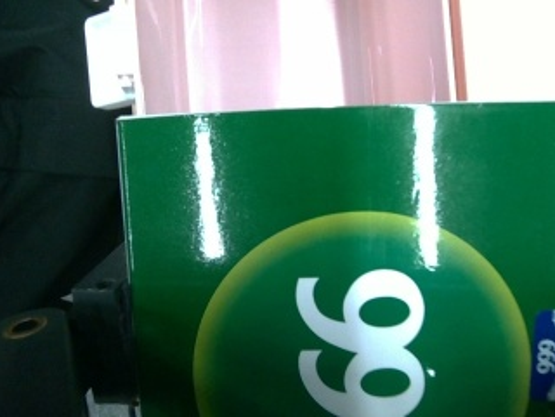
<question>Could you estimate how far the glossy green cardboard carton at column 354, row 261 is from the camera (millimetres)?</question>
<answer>66 millimetres.</answer>
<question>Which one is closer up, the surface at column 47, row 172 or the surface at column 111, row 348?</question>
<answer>The surface at column 111, row 348.</answer>
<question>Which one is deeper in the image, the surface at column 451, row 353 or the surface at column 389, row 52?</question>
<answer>The surface at column 389, row 52.</answer>
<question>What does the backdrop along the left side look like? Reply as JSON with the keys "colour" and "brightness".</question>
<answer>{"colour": "black", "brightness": "dark"}</answer>
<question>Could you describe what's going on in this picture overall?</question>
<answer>A shiny green package fills much of the view, with a yellow-green ringed circle and large white characters turned on their side. Behind it is a glossy pale pink surface with a bright glare, and a small blue label with white markings shows at the right edge. Dark material and black parts take up the left side.</answer>
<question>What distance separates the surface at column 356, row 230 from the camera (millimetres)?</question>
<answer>65 millimetres.</answer>
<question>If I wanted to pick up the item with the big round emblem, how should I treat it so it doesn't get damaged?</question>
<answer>Grip its edges gently, without crushing it.</answer>
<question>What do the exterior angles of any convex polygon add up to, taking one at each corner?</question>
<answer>They always add up to 360 degrees.</answer>
